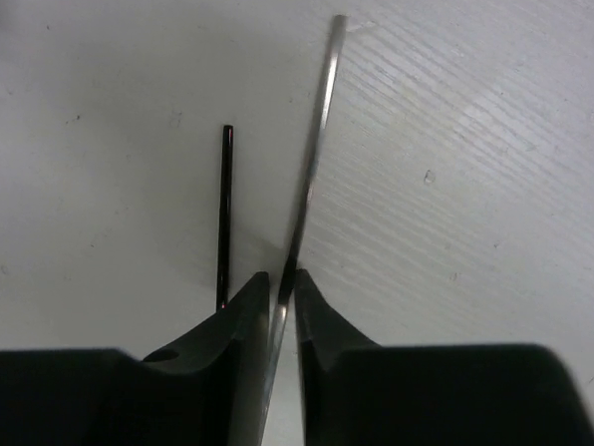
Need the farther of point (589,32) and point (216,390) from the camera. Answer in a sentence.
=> That would be point (589,32).
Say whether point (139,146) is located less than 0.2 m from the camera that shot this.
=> yes
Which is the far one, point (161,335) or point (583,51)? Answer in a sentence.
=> That's point (161,335).
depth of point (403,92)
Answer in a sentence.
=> Point (403,92) sits about 0.130 m away.
